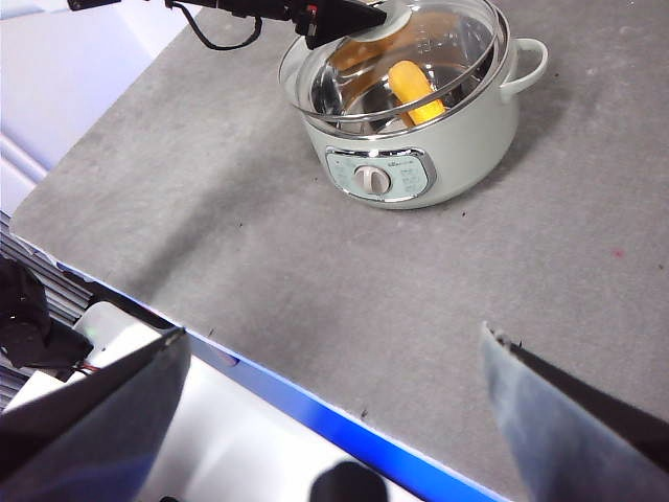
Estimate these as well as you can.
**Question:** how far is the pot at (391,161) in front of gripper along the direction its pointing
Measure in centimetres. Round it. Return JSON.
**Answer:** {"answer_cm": 35}

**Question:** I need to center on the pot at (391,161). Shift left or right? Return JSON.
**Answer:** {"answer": "right"}

